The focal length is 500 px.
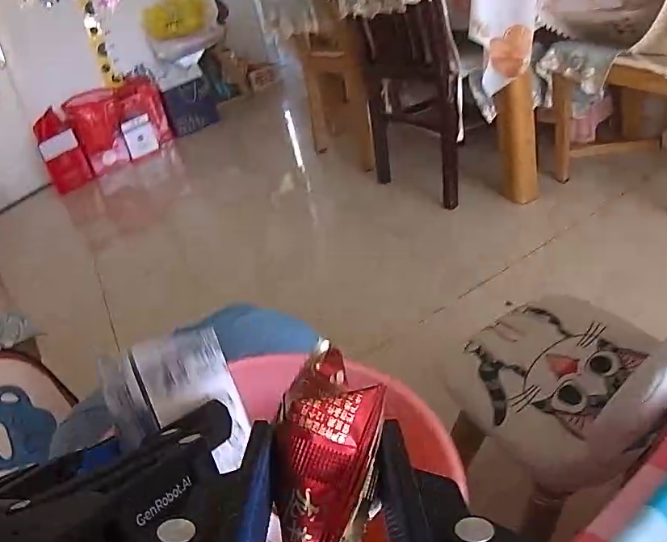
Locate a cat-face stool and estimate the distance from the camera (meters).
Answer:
(555, 384), 0.523 meters

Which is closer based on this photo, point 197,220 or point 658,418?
point 658,418

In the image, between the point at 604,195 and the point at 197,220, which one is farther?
the point at 197,220

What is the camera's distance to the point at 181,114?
9.300ft

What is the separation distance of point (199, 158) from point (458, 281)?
170.8 cm

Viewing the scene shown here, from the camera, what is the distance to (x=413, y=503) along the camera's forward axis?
8.3 cm

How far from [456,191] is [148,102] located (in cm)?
204.0

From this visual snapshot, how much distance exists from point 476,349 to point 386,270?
66.6 cm

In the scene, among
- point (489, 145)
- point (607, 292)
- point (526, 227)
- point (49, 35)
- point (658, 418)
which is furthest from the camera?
point (49, 35)

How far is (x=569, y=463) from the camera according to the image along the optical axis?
0.427 meters

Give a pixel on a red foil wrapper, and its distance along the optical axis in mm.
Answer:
(325, 472), 103 mm

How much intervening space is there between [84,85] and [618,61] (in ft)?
9.341

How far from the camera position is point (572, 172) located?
1480 millimetres

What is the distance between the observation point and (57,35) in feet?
8.060

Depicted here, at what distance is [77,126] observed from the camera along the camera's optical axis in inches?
96.59

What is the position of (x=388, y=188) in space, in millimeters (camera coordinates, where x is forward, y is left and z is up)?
(1628, -182, 274)

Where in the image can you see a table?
(491, 44)

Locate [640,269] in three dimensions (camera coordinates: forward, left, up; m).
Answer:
(1.043, -0.744, 0.018)

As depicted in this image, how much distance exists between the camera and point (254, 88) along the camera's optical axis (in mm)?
3339

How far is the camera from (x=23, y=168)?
265.3 cm
